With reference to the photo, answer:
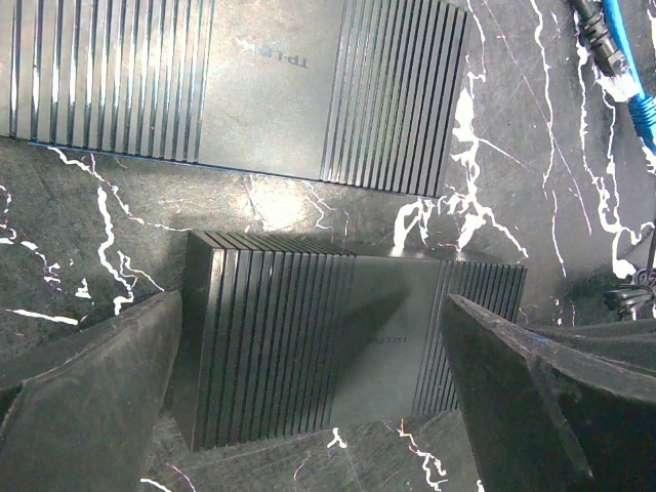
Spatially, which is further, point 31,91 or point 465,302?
point 465,302

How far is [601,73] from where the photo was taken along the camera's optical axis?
0.779 feet

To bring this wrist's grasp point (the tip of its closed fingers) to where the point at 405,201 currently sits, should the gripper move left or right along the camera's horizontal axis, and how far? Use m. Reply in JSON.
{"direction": "right", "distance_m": 0.039}

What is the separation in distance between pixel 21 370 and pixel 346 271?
0.315 ft

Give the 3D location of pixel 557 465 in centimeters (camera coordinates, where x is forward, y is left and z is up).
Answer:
(8.0, -4.2, -4.0)

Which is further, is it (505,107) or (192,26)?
(505,107)

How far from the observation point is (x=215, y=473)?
6.69 inches

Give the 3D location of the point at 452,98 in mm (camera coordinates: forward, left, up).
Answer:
(157, -44, 52)

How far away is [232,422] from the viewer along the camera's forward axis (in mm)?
139

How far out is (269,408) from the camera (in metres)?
0.145

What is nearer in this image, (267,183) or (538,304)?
(267,183)

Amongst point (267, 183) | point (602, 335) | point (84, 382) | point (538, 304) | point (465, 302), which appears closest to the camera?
point (84, 382)

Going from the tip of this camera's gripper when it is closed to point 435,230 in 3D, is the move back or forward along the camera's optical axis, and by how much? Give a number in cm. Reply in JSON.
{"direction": "forward", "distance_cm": 5.2}

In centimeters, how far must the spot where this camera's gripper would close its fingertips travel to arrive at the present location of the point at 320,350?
1.7

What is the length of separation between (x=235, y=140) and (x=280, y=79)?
2.2 cm

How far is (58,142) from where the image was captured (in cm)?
10.2

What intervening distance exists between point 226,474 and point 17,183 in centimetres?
12.8

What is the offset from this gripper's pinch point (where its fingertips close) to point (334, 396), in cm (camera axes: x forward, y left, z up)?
(0.8, -0.9, -3.4)

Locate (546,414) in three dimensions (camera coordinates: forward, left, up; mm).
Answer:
(84, -41, -32)

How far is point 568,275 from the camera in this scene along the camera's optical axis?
0.258m

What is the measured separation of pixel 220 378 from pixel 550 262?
0.195 meters

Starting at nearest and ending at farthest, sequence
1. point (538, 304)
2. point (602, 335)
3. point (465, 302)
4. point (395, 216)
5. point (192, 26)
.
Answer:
1. point (192, 26)
2. point (465, 302)
3. point (395, 216)
4. point (602, 335)
5. point (538, 304)

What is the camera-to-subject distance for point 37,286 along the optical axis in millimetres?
129

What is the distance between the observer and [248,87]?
0.123 m

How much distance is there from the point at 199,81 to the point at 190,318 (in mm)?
72

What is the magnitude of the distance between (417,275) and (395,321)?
19 mm

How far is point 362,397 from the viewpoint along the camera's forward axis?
16.4 centimetres
